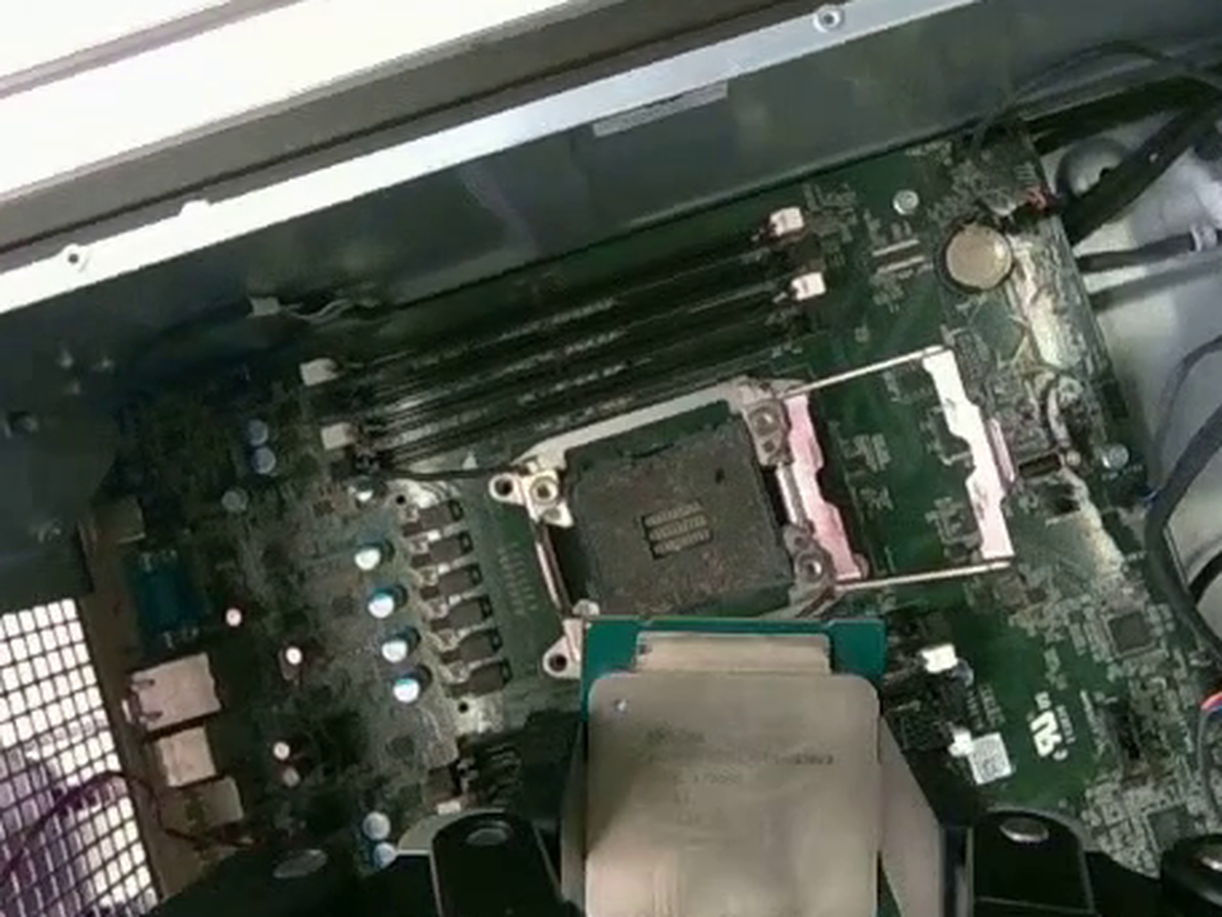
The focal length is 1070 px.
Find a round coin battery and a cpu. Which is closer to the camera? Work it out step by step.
Round coin battery: at (974, 255), depth ≈ 32.4 cm
Cpu: at (728, 792), depth ≈ 15.4 cm
Depths: 15.4 < 32.4
Closer: cpu
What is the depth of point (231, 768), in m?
0.309
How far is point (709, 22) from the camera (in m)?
0.184
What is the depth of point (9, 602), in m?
0.265
